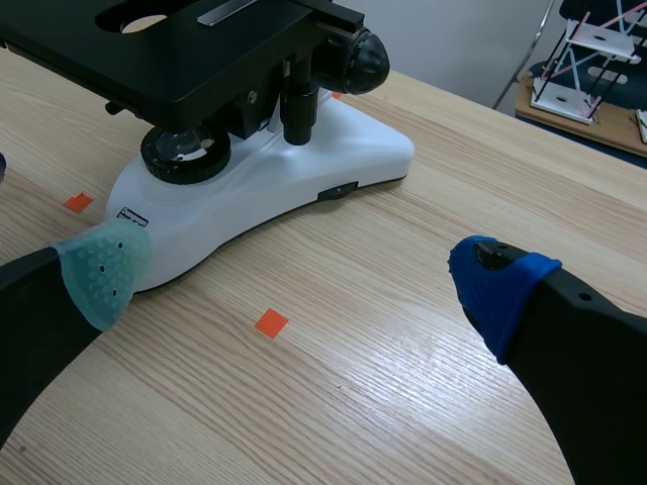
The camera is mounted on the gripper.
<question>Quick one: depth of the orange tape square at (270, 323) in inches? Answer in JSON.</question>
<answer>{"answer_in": 12.2}</answer>
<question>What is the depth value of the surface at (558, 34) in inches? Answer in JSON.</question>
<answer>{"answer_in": 44.9}</answer>
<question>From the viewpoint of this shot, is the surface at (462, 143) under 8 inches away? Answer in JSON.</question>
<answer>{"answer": false}</answer>
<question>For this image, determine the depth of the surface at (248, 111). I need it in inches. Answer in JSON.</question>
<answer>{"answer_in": 11.5}</answer>
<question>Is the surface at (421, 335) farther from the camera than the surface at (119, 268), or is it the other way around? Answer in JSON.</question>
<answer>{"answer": "surface at (421, 335)"}</answer>
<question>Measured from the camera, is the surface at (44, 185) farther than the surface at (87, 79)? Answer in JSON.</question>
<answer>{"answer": true}</answer>
